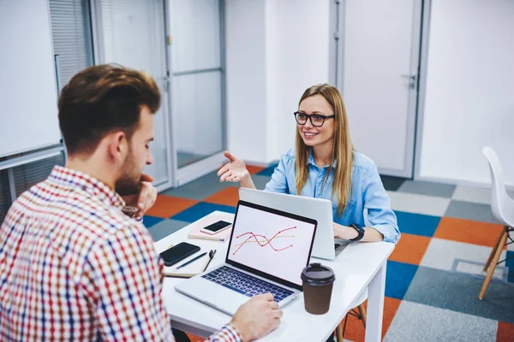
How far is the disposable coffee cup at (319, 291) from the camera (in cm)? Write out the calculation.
Opposite edges: (317, 262), (317, 314)
Real size across the view ~ 14.8 cm
Size in the image = 314 - 262 = 52 px
Focal length ~ 510 px
Depth = focal length * real size / size in the image = 510 * 14.8 / 52 = 145.2 cm
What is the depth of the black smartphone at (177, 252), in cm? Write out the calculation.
Opposite edges: (164, 265), (199, 246)
Real size across the view ~ 14.7 cm
Size in the image = sqrt((199 - 164)**2 + (265 - 246)**2) = 40 px
Depth = focal length * real size / size in the image = 510 * 14.7 / 40 = 187.4 cm
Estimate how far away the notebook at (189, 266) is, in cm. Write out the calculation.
Opposite edges: (163, 274), (214, 254)
Real size across the view ~ 19.0 cm
Size in the image = sqrt((214 - 163)**2 + (274 - 254)**2) = 55 px
Depth = focal length * real size / size in the image = 510 * 19.0 / 55 = 176.2 cm
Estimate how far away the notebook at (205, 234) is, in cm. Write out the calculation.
Opposite edges: (188, 233), (229, 236)
Real size across the view ~ 16.8 cm
Size in the image = sqrt((229 - 188)**2 + (236 - 233)**2) = 41 px
Depth = focal length * real size / size in the image = 510 * 16.8 / 41 = 209.0 cm
